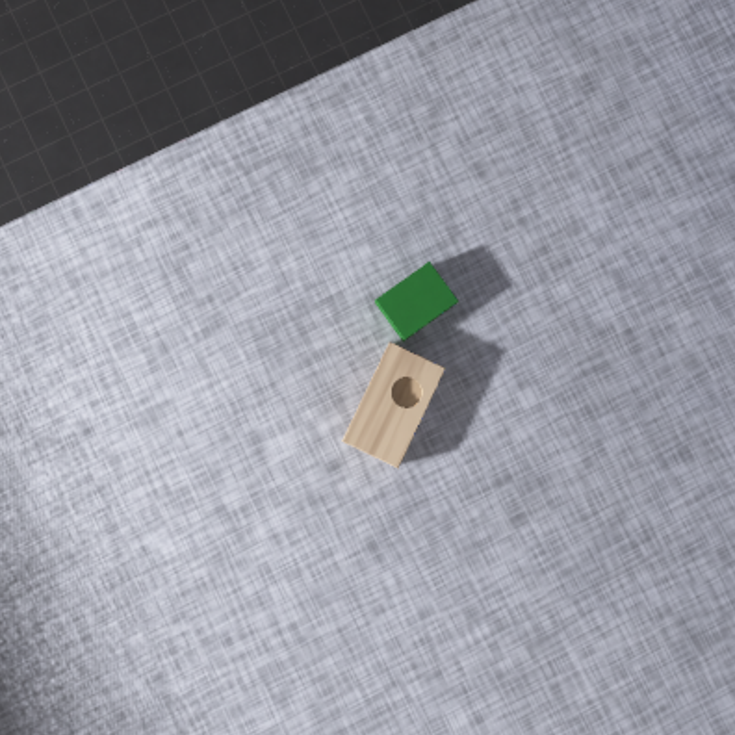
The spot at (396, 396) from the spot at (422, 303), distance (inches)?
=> 2.2
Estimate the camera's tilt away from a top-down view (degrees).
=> 2
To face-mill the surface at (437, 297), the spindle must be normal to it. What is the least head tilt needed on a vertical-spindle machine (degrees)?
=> 0
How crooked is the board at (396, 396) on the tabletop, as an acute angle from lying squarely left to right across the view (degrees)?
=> 64
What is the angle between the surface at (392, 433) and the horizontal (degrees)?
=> 0
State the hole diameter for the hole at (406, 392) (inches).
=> 0.7
